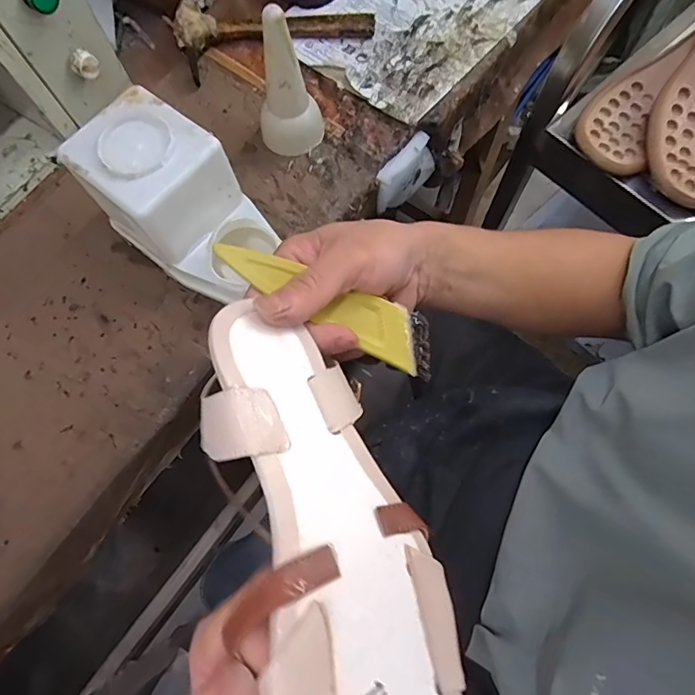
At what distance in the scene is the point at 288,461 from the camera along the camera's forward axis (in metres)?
0.198

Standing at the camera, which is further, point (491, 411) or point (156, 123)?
point (491, 411)

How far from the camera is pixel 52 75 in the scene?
47.9cm

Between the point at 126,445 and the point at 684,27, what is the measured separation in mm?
720

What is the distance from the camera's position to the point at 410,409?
0.630m

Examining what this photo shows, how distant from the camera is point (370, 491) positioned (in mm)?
205

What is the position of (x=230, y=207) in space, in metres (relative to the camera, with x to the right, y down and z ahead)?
(-0.114, -0.137, 0.454)

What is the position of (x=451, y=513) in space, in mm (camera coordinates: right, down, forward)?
(105, 168, 470)

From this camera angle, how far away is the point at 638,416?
29.4 cm

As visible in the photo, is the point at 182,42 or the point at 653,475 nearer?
the point at 653,475

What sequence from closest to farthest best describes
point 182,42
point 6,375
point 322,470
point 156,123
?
point 322,470
point 156,123
point 6,375
point 182,42

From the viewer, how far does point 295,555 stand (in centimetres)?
17.3

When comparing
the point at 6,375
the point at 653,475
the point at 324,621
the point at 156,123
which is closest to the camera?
the point at 324,621

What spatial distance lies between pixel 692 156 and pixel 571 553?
0.398 metres

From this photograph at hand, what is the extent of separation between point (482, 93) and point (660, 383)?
45.5 centimetres

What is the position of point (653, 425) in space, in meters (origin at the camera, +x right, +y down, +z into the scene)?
(0.183, 0.046, 0.278)

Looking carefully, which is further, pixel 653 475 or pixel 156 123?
pixel 156 123

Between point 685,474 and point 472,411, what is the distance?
28.6 centimetres

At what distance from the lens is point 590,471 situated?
1.016ft

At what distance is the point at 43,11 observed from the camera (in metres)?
0.435

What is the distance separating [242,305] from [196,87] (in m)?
0.457

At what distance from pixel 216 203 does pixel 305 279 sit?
0.239 meters

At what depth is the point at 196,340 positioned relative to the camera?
1.512 ft
